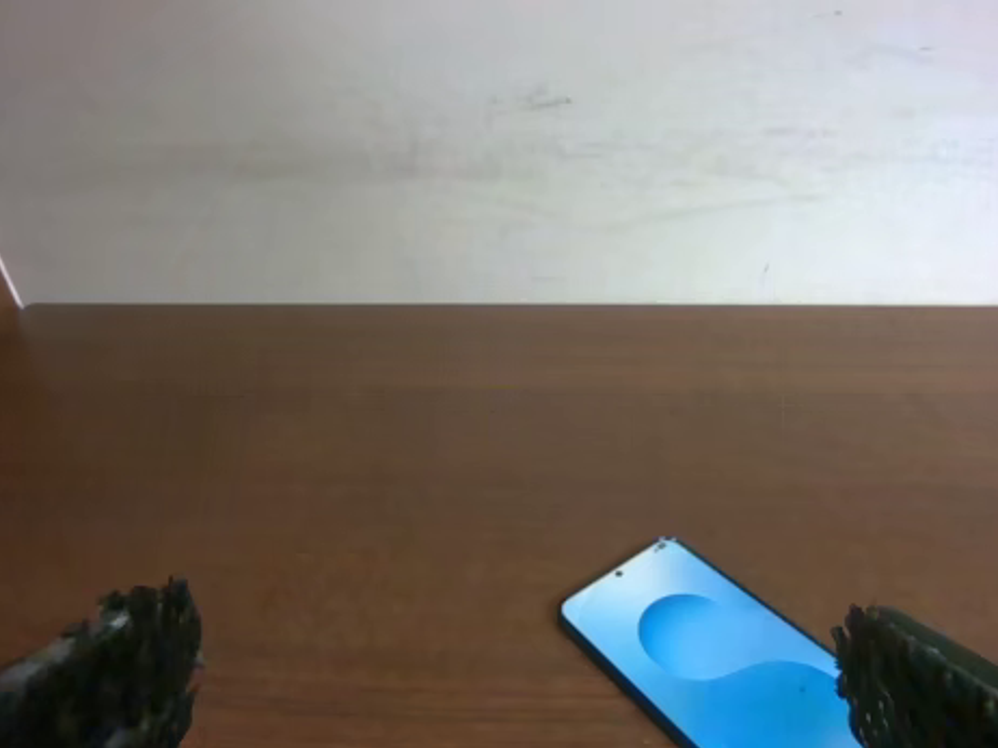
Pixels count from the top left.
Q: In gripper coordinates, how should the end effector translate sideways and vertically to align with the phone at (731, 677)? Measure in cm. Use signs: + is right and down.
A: [8.1, 15.8]
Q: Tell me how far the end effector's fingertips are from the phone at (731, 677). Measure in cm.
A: 22.3
